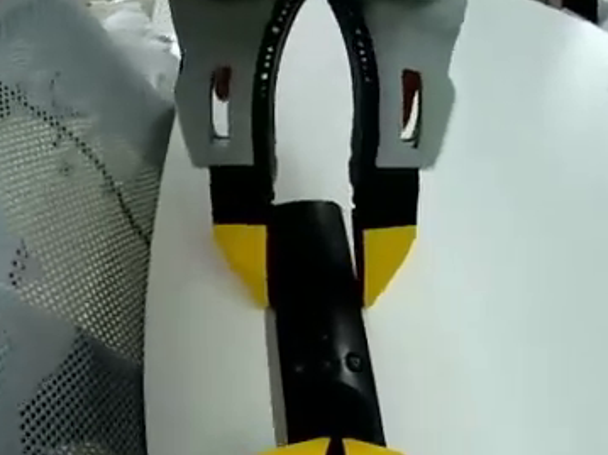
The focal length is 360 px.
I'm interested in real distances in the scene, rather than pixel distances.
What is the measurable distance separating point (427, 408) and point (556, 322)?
0.309 feet

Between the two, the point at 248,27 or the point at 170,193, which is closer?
the point at 248,27

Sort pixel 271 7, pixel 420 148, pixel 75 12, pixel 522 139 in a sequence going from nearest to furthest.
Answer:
pixel 271 7
pixel 420 148
pixel 75 12
pixel 522 139

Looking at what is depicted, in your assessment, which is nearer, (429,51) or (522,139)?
(429,51)

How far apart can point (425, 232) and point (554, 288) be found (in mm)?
87

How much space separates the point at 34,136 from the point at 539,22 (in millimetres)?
778

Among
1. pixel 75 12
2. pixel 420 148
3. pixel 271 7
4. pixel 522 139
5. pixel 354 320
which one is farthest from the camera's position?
pixel 522 139

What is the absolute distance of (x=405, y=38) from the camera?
97 mm

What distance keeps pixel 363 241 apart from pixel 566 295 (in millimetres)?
140

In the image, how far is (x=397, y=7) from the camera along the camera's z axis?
0.301ft

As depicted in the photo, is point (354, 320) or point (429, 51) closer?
point (429, 51)

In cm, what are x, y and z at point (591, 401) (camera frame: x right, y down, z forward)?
(15.5, 9.0, 12.9)

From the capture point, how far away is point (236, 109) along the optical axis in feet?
0.364

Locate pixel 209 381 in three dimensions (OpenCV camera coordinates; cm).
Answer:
(-4.3, 6.7, 14.4)

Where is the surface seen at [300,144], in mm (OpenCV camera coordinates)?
(-3, -55, 233)

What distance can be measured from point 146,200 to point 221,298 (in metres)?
0.101

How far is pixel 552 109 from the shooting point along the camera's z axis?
0.952 ft

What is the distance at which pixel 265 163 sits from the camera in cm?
12.2

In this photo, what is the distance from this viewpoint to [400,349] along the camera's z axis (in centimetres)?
15.3

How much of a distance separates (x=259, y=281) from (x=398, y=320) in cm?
6.8

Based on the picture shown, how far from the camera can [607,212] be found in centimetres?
21.0

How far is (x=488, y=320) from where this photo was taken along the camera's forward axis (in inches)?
6.31

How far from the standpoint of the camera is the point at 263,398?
0.140 m
